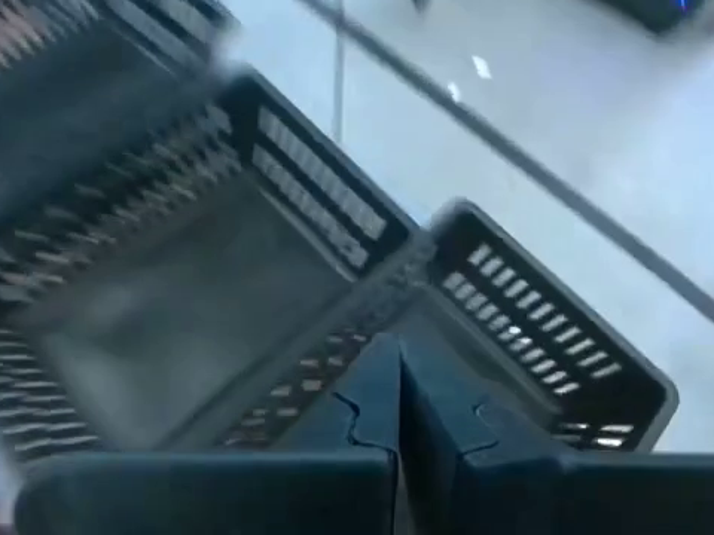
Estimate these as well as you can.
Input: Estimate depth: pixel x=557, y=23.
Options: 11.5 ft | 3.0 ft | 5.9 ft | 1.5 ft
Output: 5.9 ft
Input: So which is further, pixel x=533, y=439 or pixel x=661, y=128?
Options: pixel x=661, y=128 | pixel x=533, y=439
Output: pixel x=661, y=128
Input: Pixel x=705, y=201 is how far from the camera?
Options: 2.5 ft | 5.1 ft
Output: 5.1 ft
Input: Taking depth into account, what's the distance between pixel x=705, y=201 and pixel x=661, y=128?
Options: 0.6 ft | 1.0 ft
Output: 1.0 ft
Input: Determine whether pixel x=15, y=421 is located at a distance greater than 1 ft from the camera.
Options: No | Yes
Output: No
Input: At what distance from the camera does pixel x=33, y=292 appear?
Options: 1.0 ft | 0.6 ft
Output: 0.6 ft
